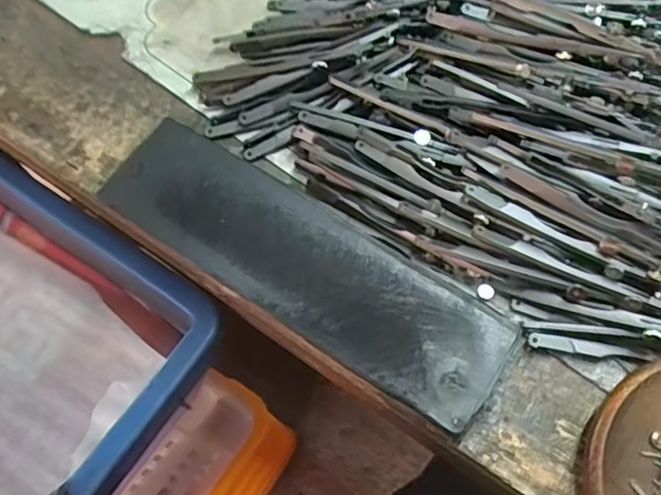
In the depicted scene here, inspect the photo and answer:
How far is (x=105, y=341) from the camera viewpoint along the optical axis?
384 millimetres

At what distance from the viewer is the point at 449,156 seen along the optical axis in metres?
0.292

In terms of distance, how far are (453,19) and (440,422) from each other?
205 mm

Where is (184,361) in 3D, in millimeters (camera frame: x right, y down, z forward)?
(-78, 61, 313)

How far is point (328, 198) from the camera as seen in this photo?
302mm

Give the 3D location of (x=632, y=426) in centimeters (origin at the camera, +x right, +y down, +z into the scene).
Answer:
(12.6, 7.5, 24.6)

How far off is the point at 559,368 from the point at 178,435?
0.314 metres

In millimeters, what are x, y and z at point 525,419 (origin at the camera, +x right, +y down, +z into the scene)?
(86, 75, 259)

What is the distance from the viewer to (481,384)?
0.838ft

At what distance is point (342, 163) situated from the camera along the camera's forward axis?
297 millimetres

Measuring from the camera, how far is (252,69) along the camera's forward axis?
1.071 feet

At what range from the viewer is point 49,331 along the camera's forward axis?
0.394m

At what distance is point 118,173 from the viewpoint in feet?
1.004

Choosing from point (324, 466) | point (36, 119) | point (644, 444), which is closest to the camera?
point (644, 444)

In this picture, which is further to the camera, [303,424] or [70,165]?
[303,424]

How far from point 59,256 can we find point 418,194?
0.895 ft

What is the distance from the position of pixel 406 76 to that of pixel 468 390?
0.169 meters

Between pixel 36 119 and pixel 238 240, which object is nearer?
pixel 238 240

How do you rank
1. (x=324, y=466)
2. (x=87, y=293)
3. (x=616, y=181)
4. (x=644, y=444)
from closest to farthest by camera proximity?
(x=644, y=444) → (x=616, y=181) → (x=87, y=293) → (x=324, y=466)

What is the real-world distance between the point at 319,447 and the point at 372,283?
64.4 cm

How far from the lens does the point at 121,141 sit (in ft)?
1.069

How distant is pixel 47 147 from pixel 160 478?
0.285 m

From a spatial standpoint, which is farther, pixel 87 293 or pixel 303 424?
pixel 303 424
